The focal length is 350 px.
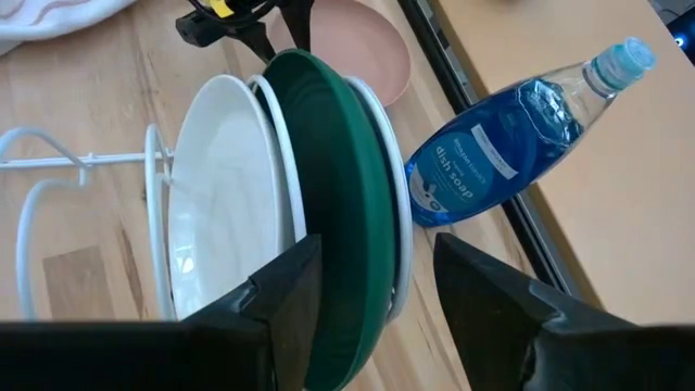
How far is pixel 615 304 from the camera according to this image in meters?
0.527

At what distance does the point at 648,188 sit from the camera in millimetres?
655

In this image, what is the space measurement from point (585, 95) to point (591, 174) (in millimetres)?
431

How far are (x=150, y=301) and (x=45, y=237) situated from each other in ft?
0.367

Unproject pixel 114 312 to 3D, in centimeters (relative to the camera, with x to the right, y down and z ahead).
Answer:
(-21.4, 10.8, 31.9)

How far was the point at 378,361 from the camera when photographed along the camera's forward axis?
1.254 ft

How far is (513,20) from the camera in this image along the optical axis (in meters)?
0.701

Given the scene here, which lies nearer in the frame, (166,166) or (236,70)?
(166,166)

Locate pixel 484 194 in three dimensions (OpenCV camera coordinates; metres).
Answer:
(0.138, 0.001, 0.354)

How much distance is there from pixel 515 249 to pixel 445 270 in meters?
0.454

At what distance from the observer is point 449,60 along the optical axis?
0.570 meters

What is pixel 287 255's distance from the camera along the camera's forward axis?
8.9cm

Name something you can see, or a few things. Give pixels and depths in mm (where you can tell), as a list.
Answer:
- dish soap bottle (510, 152): 307 mm
- green plate (342, 206)

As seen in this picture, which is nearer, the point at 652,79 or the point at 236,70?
the point at 236,70

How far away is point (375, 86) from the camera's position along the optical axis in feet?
1.655

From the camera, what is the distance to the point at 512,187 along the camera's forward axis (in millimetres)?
332

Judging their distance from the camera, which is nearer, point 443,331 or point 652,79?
point 443,331

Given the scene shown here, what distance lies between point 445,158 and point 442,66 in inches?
10.28
